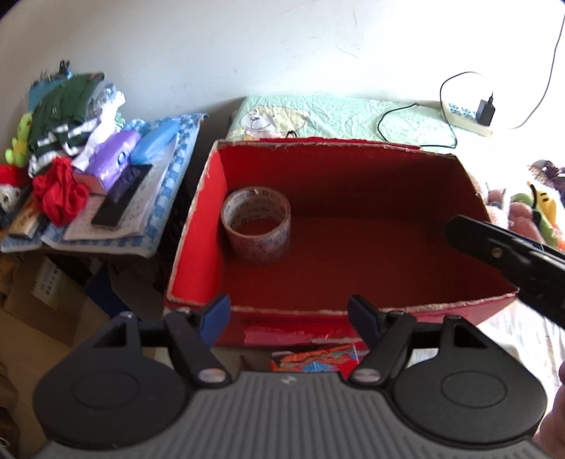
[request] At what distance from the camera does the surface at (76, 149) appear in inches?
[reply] 16.5 inches
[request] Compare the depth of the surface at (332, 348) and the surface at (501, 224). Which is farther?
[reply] the surface at (501, 224)
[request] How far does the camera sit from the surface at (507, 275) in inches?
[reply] 3.4 inches
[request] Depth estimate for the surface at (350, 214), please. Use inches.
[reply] 14.2 inches
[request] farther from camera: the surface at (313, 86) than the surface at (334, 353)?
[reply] yep
